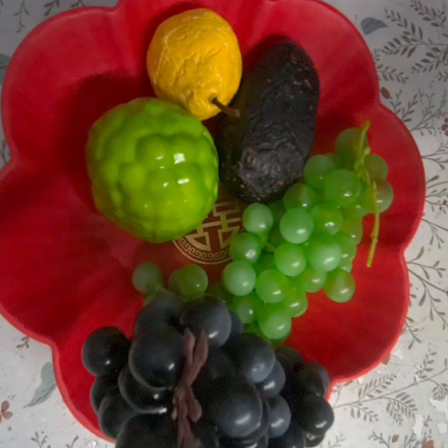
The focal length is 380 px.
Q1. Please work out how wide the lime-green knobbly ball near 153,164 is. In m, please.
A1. Maybe 0.064m.

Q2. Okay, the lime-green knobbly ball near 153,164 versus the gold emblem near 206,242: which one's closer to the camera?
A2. The lime-green knobbly ball is closest.

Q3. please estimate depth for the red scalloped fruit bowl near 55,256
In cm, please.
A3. Roughly 21.0cm from the viewpoint.

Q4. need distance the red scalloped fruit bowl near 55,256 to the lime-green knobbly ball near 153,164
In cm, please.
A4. Approximately 7.9cm.

